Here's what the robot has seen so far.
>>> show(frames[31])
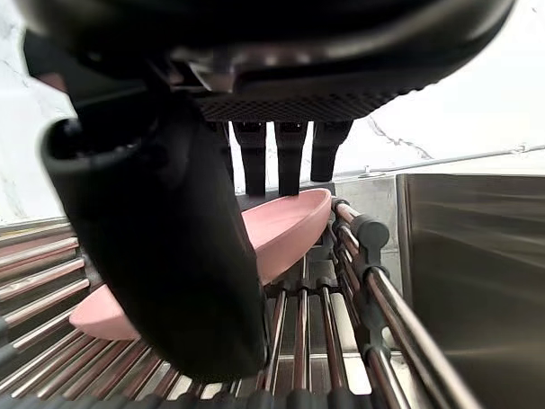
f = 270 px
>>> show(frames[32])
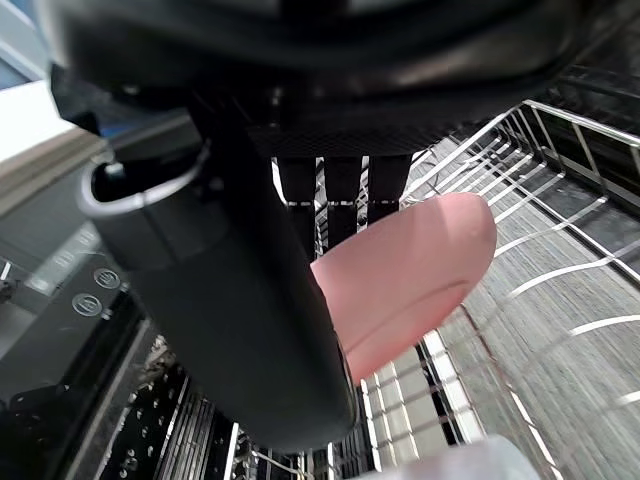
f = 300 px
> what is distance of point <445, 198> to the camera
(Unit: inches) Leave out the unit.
4.3
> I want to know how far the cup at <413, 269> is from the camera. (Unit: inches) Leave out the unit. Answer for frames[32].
4.1
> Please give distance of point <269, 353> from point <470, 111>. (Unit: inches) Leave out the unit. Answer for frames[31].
17.6
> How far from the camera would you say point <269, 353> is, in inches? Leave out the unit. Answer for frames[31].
3.5
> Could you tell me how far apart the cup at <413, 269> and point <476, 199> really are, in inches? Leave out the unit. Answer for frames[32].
1.6
